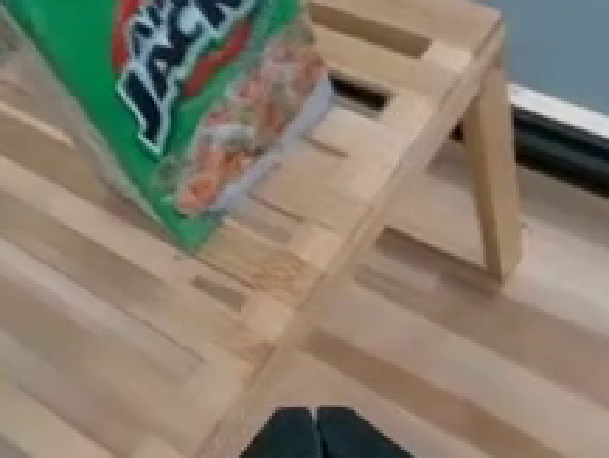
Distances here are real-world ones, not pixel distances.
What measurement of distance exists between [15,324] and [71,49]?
117 mm

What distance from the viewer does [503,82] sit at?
33.9 cm

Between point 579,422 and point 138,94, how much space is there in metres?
0.263

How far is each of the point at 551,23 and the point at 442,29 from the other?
139.8 centimetres

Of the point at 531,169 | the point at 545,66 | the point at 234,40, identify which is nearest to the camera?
the point at 234,40

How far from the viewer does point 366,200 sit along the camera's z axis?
28.9cm

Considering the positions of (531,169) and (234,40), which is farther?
(531,169)

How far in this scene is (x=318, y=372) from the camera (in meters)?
0.450

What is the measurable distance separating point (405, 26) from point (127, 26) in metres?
0.126

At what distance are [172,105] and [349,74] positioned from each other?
8.6 centimetres

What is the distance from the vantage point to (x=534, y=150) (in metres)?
0.470

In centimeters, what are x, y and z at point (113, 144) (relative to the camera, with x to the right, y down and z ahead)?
(-5.2, -2.3, 24.4)

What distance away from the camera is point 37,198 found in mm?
325

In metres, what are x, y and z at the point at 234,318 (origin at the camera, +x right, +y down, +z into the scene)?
(-0.022, 0.028, 0.279)

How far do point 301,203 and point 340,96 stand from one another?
0.047 m

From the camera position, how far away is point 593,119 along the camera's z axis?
0.478m

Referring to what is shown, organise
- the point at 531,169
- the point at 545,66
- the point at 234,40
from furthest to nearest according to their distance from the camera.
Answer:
the point at 545,66
the point at 531,169
the point at 234,40

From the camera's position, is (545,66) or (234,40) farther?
(545,66)

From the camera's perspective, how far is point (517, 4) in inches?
66.01

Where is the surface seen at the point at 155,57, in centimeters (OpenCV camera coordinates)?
(-4.0, -4.5, 24.0)

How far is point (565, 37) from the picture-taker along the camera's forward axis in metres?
1.611

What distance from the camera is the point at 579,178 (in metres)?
0.467
